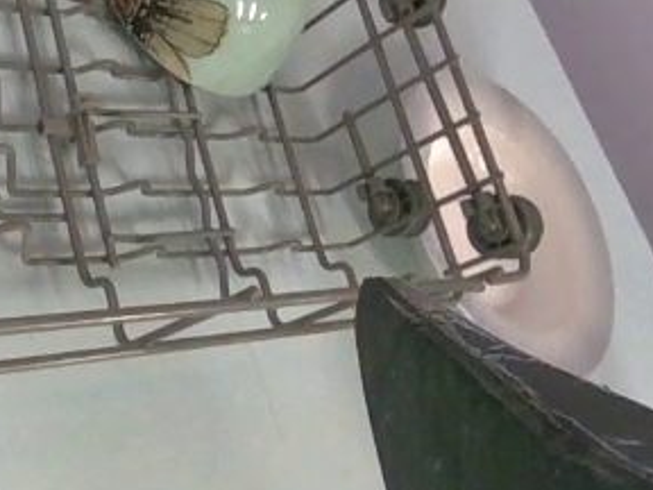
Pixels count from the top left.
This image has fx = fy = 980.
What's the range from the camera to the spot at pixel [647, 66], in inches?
It's 32.9 in away.
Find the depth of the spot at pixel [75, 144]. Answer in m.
It's 0.399 m away.
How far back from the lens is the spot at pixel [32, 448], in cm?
I'd estimate 34.6 cm.
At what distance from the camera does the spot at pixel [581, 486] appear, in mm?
86 mm or so.
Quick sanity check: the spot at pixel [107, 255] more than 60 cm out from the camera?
No.
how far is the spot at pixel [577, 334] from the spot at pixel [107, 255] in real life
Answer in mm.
Roughly 321 mm in a straight line.
